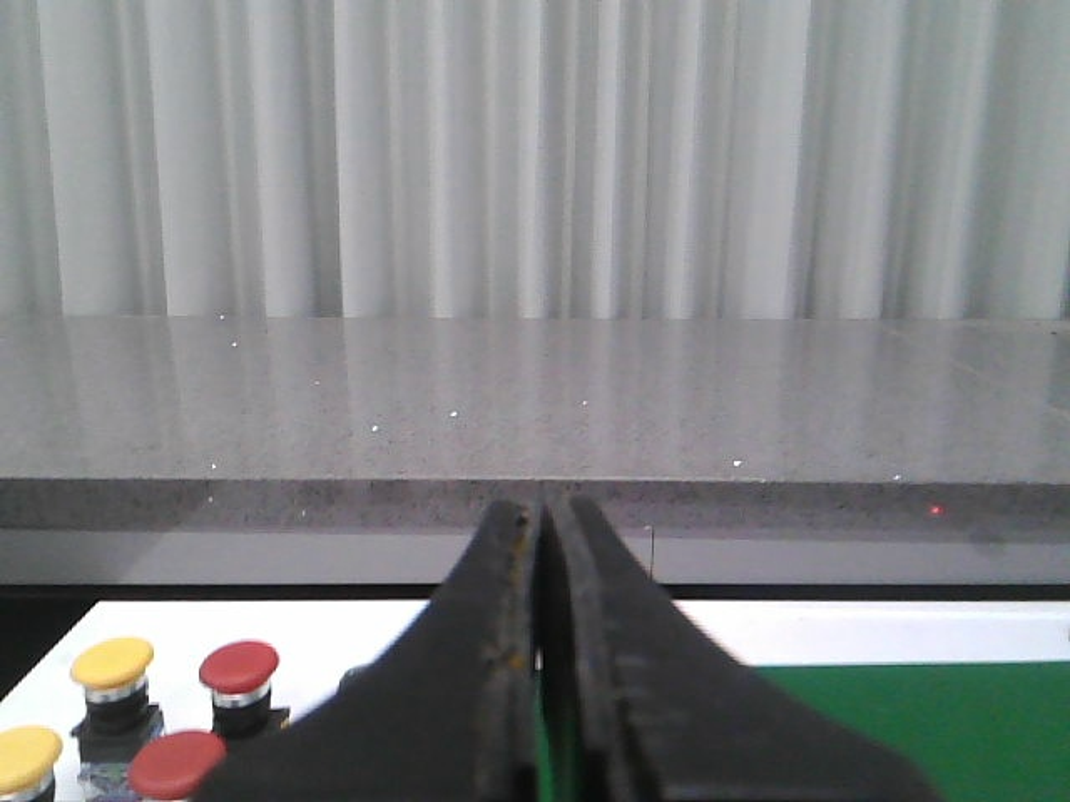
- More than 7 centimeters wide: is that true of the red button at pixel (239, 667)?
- no
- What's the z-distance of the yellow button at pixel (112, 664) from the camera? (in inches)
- It's about 16.3 inches away.
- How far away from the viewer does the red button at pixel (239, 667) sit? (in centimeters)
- Maybe 40.9 centimeters.
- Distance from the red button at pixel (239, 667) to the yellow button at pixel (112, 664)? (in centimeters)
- The distance is about 6.5 centimeters.
